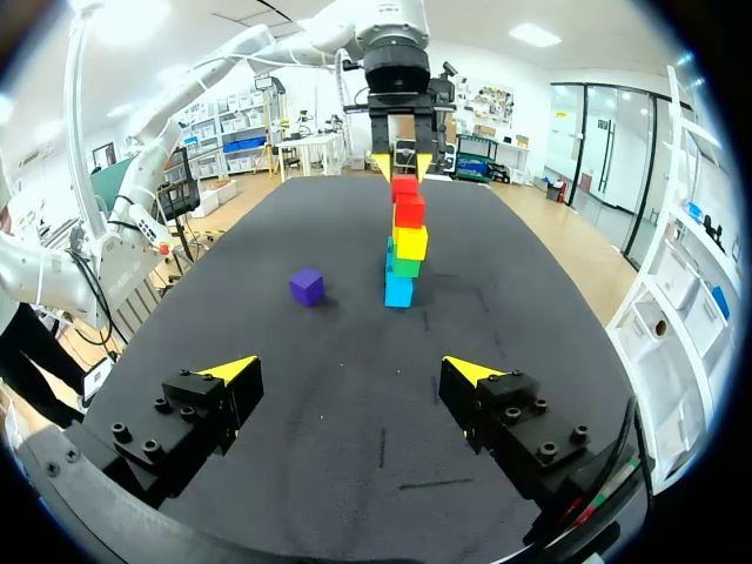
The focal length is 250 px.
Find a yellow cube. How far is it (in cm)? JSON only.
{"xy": [411, 241], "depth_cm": 25.7}
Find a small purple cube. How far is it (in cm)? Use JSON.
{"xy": [307, 284], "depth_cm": 28.2}
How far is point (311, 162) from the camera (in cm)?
344.9
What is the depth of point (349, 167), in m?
4.02
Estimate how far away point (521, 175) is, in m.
3.83
